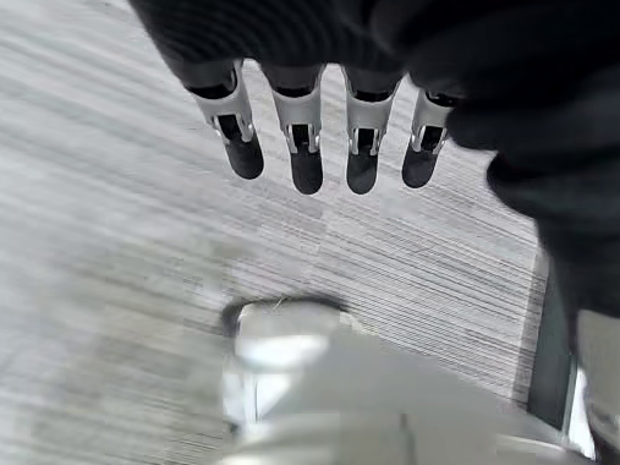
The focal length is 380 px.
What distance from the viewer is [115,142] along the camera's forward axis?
21.76 inches

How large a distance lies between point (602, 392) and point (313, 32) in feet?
0.306

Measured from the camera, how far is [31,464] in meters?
0.463

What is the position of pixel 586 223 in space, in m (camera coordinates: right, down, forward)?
(0.043, -0.002, 0.057)

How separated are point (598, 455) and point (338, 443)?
12.2 centimetres

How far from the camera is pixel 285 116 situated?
0.160 metres

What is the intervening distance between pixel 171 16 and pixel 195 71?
2.4 cm

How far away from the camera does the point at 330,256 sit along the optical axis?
58.6 centimetres

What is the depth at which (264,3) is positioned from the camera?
0.070 m

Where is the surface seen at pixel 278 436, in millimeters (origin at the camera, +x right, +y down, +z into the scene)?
(-17, 113, 209)

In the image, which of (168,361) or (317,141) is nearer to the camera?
(317,141)

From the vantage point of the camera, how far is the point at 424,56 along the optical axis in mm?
62

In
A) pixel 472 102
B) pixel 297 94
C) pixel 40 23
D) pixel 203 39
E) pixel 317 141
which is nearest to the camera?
pixel 472 102

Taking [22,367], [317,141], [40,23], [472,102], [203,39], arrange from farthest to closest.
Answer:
[40,23]
[22,367]
[317,141]
[203,39]
[472,102]

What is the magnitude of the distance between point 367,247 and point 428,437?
45.0 cm

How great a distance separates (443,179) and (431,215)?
72 millimetres

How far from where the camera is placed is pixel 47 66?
0.554 m

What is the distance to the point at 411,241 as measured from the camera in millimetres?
621

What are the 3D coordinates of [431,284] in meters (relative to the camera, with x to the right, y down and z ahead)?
(0.201, 0.086, 0.615)

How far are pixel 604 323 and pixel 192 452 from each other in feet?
1.802

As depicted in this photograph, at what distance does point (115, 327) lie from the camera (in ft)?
1.675

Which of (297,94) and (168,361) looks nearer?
(297,94)

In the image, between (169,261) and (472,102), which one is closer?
(472,102)
